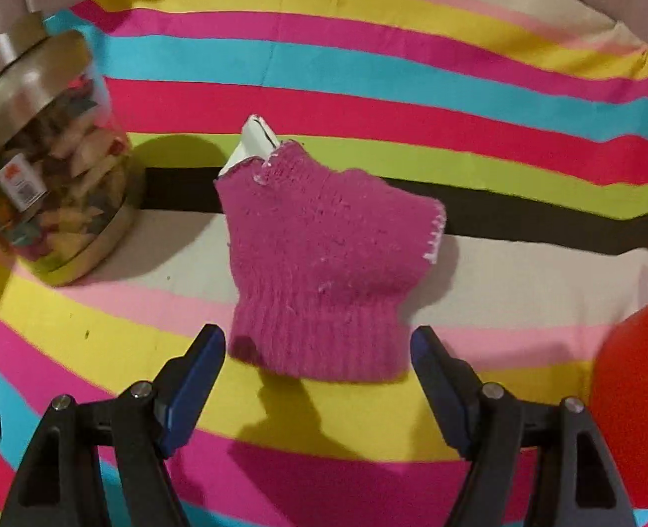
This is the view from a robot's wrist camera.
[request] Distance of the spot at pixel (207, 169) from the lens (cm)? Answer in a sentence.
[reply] The distance between the lens and the spot at pixel (207, 169) is 21.5cm.
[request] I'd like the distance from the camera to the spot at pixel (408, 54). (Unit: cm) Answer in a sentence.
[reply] The range from the camera to the spot at pixel (408, 54) is 26.6cm.
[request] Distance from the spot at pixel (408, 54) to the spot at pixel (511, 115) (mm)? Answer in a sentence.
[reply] As the crow flies, the spot at pixel (511, 115) to the spot at pixel (408, 54) is 127mm.
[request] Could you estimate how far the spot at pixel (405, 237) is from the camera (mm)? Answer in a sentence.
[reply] Relative to the camera, the spot at pixel (405, 237) sits at a depth of 128mm.
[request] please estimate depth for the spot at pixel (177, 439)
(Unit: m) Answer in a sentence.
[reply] The distance from the camera to the spot at pixel (177, 439) is 0.068m.
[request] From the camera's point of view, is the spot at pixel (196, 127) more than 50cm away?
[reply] No.
